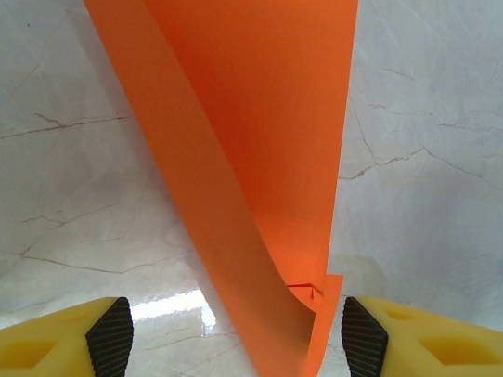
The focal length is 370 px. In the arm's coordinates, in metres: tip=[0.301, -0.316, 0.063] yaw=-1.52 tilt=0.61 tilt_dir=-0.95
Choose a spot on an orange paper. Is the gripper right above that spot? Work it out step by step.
Orange paper: at (233, 73)
Spot straight below the gripper: (173, 261)
Error right in the picture ≈ 0.019 m
Error up in the picture ≈ 0.065 m
Picture right, in the arm's axes = (cos(yaw), sin(yaw)) = (cos(-1.52), sin(-1.52)) = (0.051, -0.999)
Picture up, in the arm's axes = (-sin(yaw), cos(yaw)) = (0.999, 0.051)
Move = error right × picture right + error up × picture up = 0.019 × (0.051, -0.999) + 0.065 × (0.999, 0.051) = (0.066, -0.016) m
New position = tip + move = (0.301, -0.316) + (0.066, -0.016) = (0.367, -0.332) m
Length of the move = √(0.066² + (-0.016)²) = 0.068 m
Lined up (within 0.02 m)? 0.068 ≥ 0.02, so no
